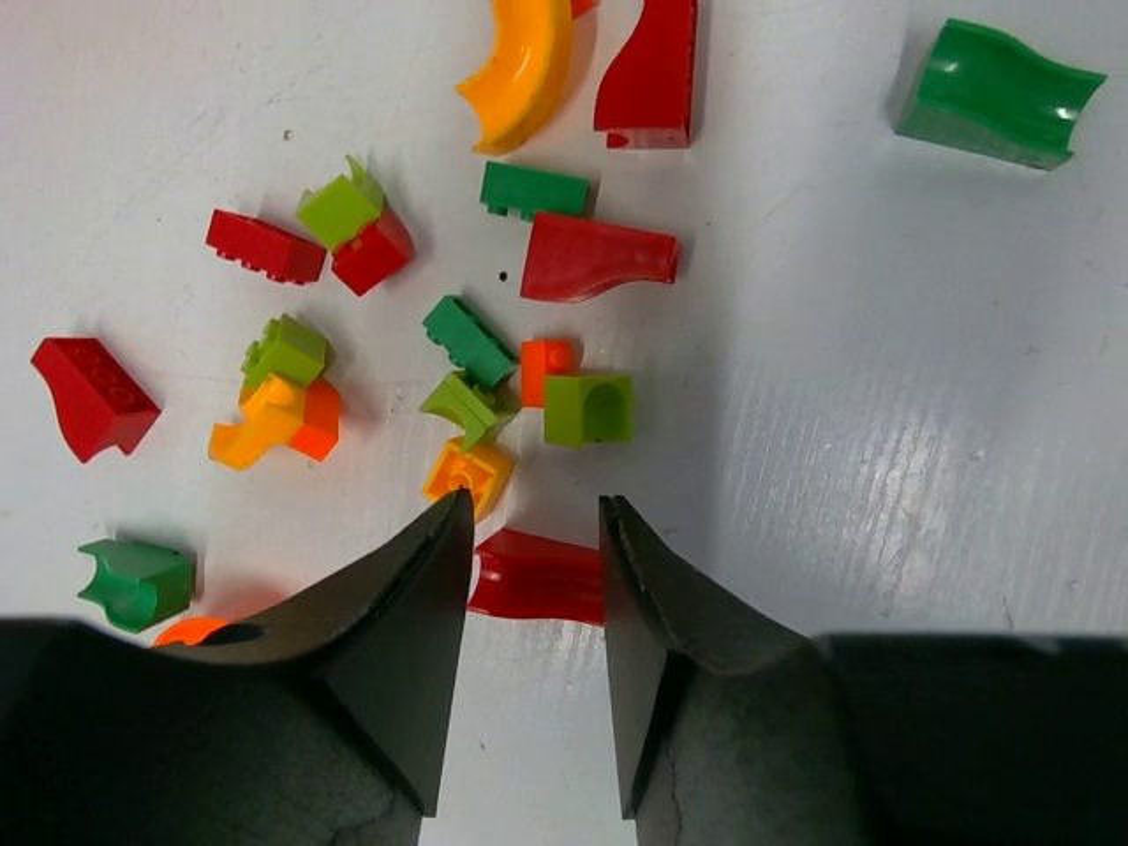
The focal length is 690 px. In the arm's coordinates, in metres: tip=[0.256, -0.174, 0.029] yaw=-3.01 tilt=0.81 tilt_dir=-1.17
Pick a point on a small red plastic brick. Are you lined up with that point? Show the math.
Small red plastic brick: at (533, 578)
Spot straight below the gripper: (565, 487)
Error right in the picture ≈ -0.005 m
Error up in the picture ≈ -0.020 m
Picture right, in the arm's axes = (cos(yaw), sin(yaw)) = (cos(-3.01), sin(-3.01)) = (-0.991, -0.131)
Picture up, in the arm's axes = (-sin(yaw), cos(yaw)) = (0.131, -0.991)
Move = error right * picture right + error up * picture up = -0.005 * (-0.991, -0.131) + (-0.020) * (0.131, -0.991) = (0.002, 0.020) m
New position = tip + move = (0.256, -0.174) + (0.002, 0.020) = (0.258, -0.154) m
Length of the move = sqrt(0.002^2 + 0.020^2) = 0.02010 m
Lined up (within 0.02 m)? 0.02010 >= 0.02, so no
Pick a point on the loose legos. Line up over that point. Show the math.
Loose legos: at (600, 259)
Spot straight below the gripper: (565, 487)
Error right in the picture ≈ 0.011 m
Error up in the picture ≈ 0.054 m
Picture right, in the arm's axes = (cos(yaw), sin(yaw)) = (cos(-3.01), sin(-3.01)) = (-0.991, -0.131)
Picture up, in the arm's axes = (-sin(yaw), cos(yaw)) = (0.131, -0.991)
Move = error right * picture right + error up * picture up = 0.011 * (-0.991, -0.131) + 0.054 * (0.131, -0.991) = (-0.004, -0.055) m
New position = tip + move = (0.256, -0.174) + (-0.004, -0.055) = (0.252, -0.229) m
Length of the move = sqrt((-0.004)^2 + (-0.055)^2) = 0.055 m
Lined up already (within 0.02 m)? 0.055 >= 0.02, so no
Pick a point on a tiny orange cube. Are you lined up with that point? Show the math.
Tiny orange cube: at (549, 365)
Spot straight below the gripper: (565, 487)
Error right in the picture ≈ -0.001 m
Error up in the picture ≈ 0.030 m
Picture right, in the arm's axes = (cos(yaw), sin(yaw)) = (cos(-3.01), sin(-3.01)) = (-0.991, -0.131)
Picture up, in the arm's axes = (-sin(yaw), cos(yaw)) = (0.131, -0.991)
Move = error right * picture right + error up * picture up = -0.001 * (-0.991, -0.131) + 0.030 * (0.131, -0.991) = (0.005, -0.030) m
New position = tip + move = (0.256, -0.174) + (0.005, -0.030) = (0.261, -0.204) m
Length of the move = sqrt(0.005^2 + (-0.030)^2) = 0.030 m
Lined up (within 0.02 m)? 0.030 >= 0.02, so no
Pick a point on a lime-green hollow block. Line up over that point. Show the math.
Lime-green hollow block: at (586, 411)
Spot straight below the gripper: (565, 487)
Error right in the picture ≈ 0.009 m
Error up in the picture ≈ 0.020 m
Picture right, in the arm's axes = (cos(yaw), sin(yaw)) = (cos(-3.01), sin(-3.01)) = (-0.991, -0.131)
Picture up, in the arm's axes = (-sin(yaw), cos(yaw)) = (0.131, -0.991)
Move = error right * picture right + error up * picture up = 0.009 * (-0.991, -0.131) + 0.020 * (0.131, -0.991) = (-0.006, -0.021) m
New position = tip + move = (0.256, -0.174) + (-0.006, -0.021) = (0.250, -0.195) m
Length of the move = sqrt((-0.006)^2 + (-0.021)^2) = 0.022 m
Lined up already (within 0.02 m)? 0.022 >= 0.02, so no
